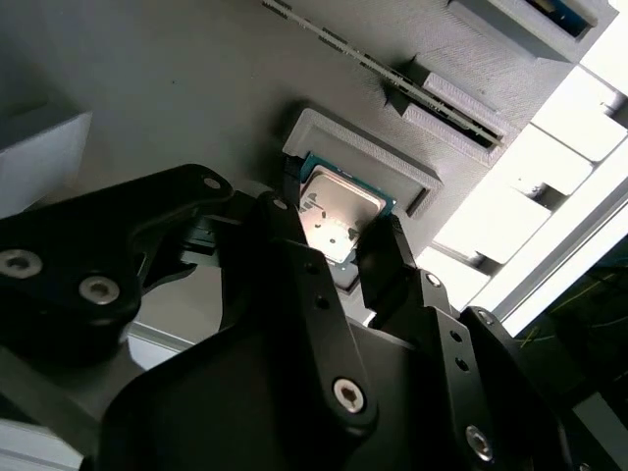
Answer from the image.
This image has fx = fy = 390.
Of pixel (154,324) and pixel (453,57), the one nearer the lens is pixel (453,57).
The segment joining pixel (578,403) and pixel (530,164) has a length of 1723 millimetres.
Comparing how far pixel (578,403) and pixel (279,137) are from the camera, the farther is pixel (578,403).
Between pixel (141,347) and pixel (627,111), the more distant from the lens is pixel (141,347).
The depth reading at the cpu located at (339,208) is 144 millimetres.
